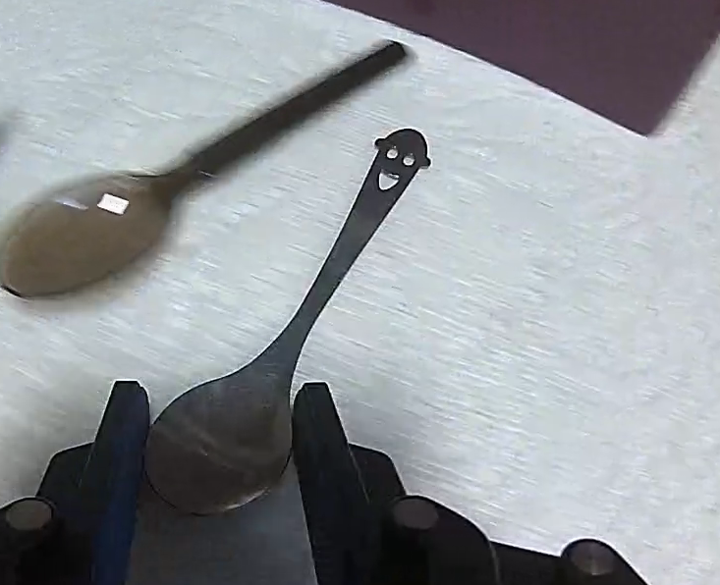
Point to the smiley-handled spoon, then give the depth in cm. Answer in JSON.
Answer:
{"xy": [327, 279], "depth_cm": 15.4}

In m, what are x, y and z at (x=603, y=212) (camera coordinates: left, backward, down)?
(-0.085, -0.195, -0.025)

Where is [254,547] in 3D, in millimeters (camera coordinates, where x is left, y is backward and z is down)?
(19, -115, 52)

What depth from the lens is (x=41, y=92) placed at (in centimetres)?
16.6

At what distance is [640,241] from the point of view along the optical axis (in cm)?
19.2

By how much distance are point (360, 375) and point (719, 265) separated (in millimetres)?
149

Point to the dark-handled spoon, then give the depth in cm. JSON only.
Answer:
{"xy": [86, 230], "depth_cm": 13.3}

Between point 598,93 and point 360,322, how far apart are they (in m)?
0.149

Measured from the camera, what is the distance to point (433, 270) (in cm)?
16.4

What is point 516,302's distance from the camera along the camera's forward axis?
0.165 m

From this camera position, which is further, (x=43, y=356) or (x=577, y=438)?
(x=577, y=438)

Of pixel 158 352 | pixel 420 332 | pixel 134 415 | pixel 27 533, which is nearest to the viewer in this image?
pixel 27 533

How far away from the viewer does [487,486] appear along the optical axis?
0.441 ft

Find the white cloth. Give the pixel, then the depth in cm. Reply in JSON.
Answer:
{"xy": [617, 362], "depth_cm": 16.2}

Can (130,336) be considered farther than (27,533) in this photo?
Yes

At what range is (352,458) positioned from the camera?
9.8cm

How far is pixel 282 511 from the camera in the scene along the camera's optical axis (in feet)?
0.394

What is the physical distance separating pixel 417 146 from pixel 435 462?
0.101 meters

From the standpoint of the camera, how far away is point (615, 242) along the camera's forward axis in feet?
0.618

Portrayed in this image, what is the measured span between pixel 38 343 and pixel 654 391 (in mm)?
165
